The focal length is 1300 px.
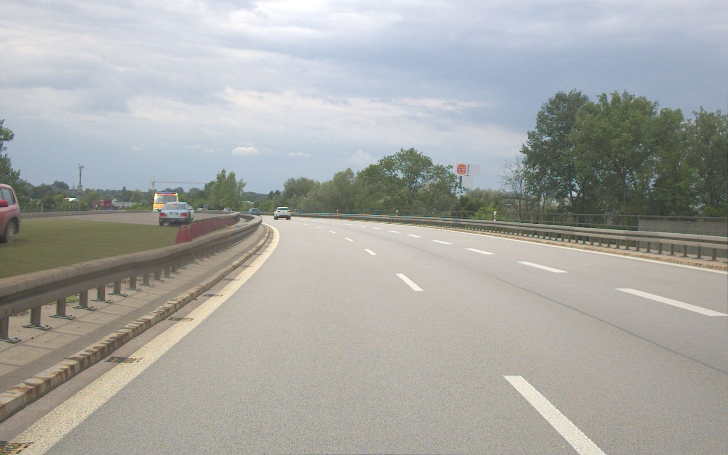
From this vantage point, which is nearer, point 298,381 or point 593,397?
point 593,397

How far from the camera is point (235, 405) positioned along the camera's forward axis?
9849mm

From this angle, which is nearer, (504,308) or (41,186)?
(504,308)

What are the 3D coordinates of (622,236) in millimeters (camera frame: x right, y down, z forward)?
(9244, 477, 46107)

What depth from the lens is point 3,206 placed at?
28350 millimetres

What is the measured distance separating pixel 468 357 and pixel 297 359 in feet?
5.56

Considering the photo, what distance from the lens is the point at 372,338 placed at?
14.6 meters

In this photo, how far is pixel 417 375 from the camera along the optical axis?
11.5 metres

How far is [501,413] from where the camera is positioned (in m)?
9.46

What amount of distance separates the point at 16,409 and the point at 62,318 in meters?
5.63

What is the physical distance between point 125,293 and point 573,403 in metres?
10.3

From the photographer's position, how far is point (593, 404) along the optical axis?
9.82m

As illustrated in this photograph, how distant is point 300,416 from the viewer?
9235 mm

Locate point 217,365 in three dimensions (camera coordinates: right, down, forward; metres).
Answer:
(-1.35, 1.33, 12.18)

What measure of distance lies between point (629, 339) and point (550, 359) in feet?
7.29

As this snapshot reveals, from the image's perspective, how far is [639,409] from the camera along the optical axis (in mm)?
9530

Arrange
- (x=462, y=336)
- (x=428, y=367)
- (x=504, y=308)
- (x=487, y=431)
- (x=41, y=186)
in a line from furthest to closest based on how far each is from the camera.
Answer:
1. (x=41, y=186)
2. (x=504, y=308)
3. (x=462, y=336)
4. (x=428, y=367)
5. (x=487, y=431)

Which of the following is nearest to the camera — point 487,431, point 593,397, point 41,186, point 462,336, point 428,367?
point 487,431

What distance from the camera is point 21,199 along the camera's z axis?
96.4 ft

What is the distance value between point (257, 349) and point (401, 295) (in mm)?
8208

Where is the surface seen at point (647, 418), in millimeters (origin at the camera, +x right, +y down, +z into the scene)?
(2027, 1372, 9201)

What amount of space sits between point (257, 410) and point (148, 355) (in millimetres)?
3773
